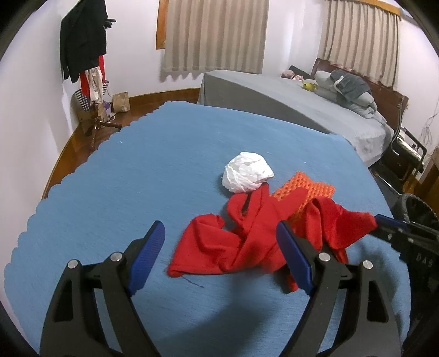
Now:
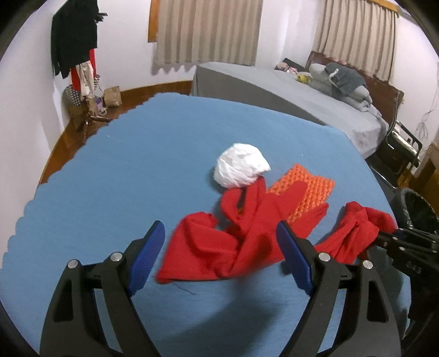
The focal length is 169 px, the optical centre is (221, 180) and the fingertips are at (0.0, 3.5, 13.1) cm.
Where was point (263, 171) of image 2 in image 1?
[267, 177]
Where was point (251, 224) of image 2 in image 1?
[252, 225]
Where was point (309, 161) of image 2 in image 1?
[311, 168]
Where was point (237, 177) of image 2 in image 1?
[243, 182]
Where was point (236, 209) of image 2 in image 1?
[241, 211]
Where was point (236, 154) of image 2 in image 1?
[243, 161]
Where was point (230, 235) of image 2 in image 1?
[235, 234]
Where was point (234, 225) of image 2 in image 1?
[238, 226]
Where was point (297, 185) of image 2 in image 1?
[299, 191]
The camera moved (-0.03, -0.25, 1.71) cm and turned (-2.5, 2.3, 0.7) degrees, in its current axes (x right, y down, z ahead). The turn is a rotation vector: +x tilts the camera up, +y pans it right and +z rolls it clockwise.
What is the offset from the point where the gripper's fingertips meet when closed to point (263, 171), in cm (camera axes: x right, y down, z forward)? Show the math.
Match in image 1: (267, 177)
Lens distortion: small
Corrected for the turn = (267, 177) rotated by (2.5, -2.3, -0.7) degrees = (260, 169)
Parallax in x = 260 − 263 = -3 px, too small to triangulate
Depth by eye ≈ 18.2 cm
Right of the camera ≈ 4.7 cm
Down from the camera ≈ -0.9 cm
From the fingertips = (right, down, depth) − fingertips = (4.7, -0.9, 18.2) − (0.0, 3.5, 13.1) = (4.7, -4.4, 5.1) cm
Between the fingers? no
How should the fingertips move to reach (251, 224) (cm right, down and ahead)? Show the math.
Match in image 1: (252, 225)
Lens distortion: small
Corrected for the turn = (252, 225) rotated by (2.5, -2.3, -0.7) degrees = (245, 217)
Parallax in y = 217 − 224 = -7 px, too small to triangulate
Depth by eye ≈ 13.8 cm
Right of the camera ≈ 2.6 cm
Down from the camera ≈ 3.8 cm
From the fingertips = (right, down, depth) − fingertips = (2.6, 3.8, 13.8) − (0.0, 3.5, 13.1) = (2.6, 0.3, 0.7) cm
Between the fingers? maybe
